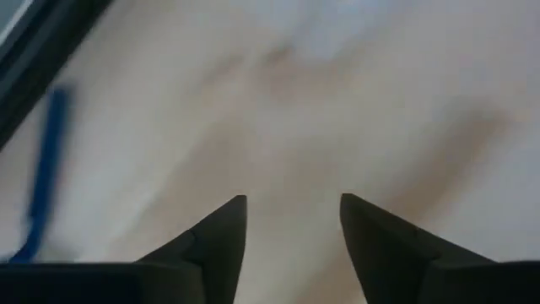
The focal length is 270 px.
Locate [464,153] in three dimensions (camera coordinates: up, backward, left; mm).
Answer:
(1, -151, -108)

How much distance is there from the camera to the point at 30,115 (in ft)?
0.564

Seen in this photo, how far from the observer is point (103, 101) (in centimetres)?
16.9

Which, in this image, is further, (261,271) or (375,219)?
(261,271)

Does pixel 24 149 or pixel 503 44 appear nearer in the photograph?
pixel 503 44

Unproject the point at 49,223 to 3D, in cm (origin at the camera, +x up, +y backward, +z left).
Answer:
(-4.4, -17.3, 14.2)

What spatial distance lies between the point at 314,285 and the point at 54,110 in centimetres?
19.3

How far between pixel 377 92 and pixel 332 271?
0.106m

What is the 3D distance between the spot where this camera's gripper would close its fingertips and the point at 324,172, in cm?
5.3

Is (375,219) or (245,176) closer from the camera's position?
(375,219)

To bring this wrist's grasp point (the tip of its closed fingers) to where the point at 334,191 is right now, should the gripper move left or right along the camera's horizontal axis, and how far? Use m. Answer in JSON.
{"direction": "right", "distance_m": 0.026}

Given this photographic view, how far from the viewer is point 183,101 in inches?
6.49

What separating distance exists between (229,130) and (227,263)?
0.099m

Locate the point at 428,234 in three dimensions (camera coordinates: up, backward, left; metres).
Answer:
(-0.021, -0.072, -0.041)

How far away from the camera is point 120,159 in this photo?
0.168 metres

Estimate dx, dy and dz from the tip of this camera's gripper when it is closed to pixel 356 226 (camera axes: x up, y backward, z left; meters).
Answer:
(-0.005, 0.019, -0.018)

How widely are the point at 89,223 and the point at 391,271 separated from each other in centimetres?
17.8

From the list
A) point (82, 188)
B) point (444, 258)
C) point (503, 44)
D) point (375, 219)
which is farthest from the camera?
point (82, 188)

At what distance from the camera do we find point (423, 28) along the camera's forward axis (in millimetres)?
153

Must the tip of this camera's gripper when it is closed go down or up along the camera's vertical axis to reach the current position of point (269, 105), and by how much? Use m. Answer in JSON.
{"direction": "up", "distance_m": 0.048}

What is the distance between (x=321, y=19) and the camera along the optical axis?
0.516 feet

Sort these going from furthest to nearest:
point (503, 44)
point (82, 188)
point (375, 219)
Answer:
1. point (82, 188)
2. point (503, 44)
3. point (375, 219)

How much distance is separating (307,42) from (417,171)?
9.6cm

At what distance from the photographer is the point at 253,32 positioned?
16.0 cm

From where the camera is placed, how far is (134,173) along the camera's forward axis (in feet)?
0.551

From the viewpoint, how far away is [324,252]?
0.159 meters

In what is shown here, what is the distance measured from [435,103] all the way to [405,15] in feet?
0.173
